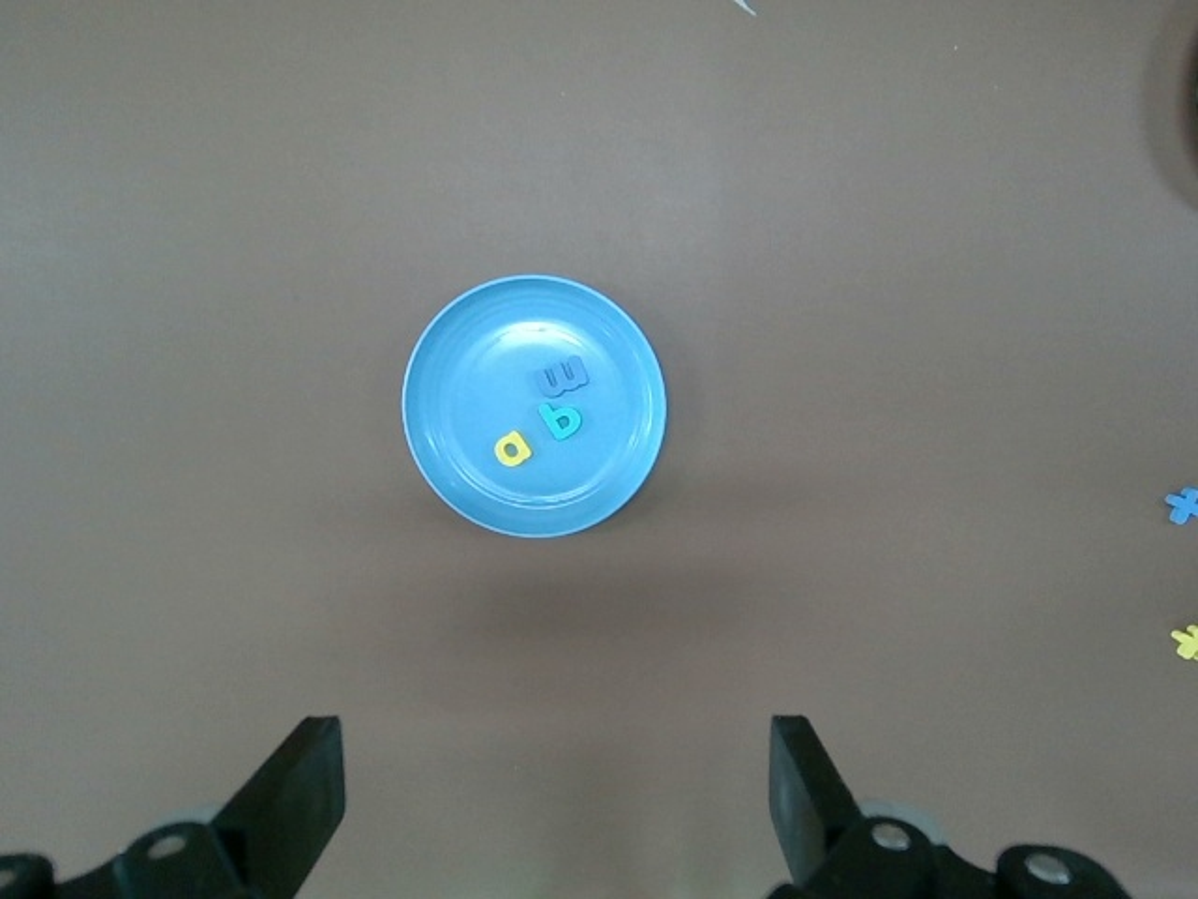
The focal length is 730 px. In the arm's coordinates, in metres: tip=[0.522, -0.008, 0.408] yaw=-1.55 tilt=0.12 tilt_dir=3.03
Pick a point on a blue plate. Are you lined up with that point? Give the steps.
Blue plate: at (534, 388)
Going straight down, the gripper lands at: (599, 428)
Error right in the picture ≈ -0.049 m
Error up in the picture ≈ 0.032 m
Picture right, in the arm's axes = (cos(yaw), sin(yaw)) = (cos(-1.55), sin(-1.55)) = (0.021, -1.000)
Picture up, in the arm's axes = (-sin(yaw), cos(yaw)) = (1.000, 0.021)
Move = error right * picture right + error up * picture up = -0.049 * (0.021, -1.000) + 0.032 * (1.000, 0.021) = (0.031, 0.050) m
New position = tip + move = (0.522, -0.008) + (0.031, 0.050) = (0.553, 0.042) m
Distance to move = sqrt(0.031^2 + 0.050^2) = 0.059 m
Lined up (within 0.02 m)? 0.059 >= 0.02, so no
